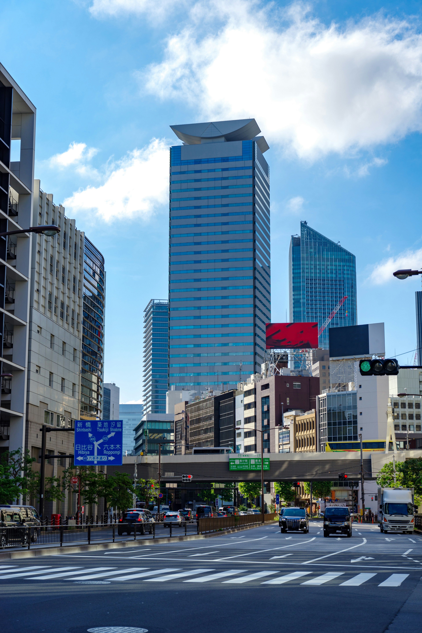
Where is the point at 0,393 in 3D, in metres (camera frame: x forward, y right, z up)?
(59.31, -17.67, -6.46)

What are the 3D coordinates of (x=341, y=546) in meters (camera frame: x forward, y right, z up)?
(35.31, 6.53, -11.45)

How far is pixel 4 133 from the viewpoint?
5969cm

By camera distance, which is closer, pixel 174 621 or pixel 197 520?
pixel 174 621

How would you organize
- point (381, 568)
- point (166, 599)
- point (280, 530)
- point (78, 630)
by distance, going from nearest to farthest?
1. point (78, 630)
2. point (166, 599)
3. point (381, 568)
4. point (280, 530)

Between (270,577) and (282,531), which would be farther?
(282,531)

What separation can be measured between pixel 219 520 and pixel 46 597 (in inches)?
1610

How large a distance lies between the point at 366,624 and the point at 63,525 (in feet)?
68.7

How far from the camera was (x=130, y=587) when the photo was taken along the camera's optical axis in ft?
51.6

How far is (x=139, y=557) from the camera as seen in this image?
1041 inches

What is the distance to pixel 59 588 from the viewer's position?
15.6 m

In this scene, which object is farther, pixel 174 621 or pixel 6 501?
pixel 6 501

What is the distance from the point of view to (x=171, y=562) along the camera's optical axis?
24234 mm

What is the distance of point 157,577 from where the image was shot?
18.2 m

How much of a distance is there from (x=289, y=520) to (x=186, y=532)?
363 inches

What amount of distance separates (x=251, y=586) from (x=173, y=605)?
3.91 meters

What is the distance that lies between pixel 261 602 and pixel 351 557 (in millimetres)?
14382

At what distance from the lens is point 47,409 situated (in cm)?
7462

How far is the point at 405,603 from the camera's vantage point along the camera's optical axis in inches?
540

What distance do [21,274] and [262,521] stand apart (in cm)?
3795

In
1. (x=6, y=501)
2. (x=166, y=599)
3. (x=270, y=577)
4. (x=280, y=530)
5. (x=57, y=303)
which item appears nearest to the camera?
(x=166, y=599)

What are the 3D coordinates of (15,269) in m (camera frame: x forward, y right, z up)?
(60.75, -16.78, 4.00)

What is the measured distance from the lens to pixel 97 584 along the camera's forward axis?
16.4 meters
